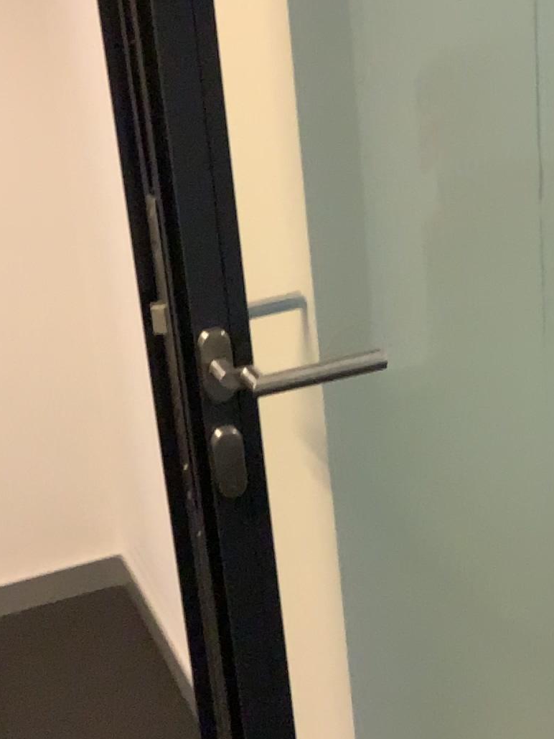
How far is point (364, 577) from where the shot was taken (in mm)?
1359

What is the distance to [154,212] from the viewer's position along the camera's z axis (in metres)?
1.04

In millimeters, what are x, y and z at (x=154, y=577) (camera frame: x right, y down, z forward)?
(-288, 487, 2707)

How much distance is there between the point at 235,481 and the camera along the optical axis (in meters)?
1.12

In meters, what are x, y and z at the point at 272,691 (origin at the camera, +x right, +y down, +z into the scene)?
(-0.01, 0.33, 1.22)

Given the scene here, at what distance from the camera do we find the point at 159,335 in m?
1.08

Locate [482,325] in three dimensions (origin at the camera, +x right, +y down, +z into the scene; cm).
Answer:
(23, -5, 133)

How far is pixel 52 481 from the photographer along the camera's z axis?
2.73 metres

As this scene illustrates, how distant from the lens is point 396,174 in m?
1.23

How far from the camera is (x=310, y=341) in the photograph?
132 centimetres

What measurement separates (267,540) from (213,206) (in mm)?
345

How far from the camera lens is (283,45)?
116 cm

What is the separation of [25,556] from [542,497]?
1662 millimetres

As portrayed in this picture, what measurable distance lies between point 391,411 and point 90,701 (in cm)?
138

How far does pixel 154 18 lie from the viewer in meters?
0.97
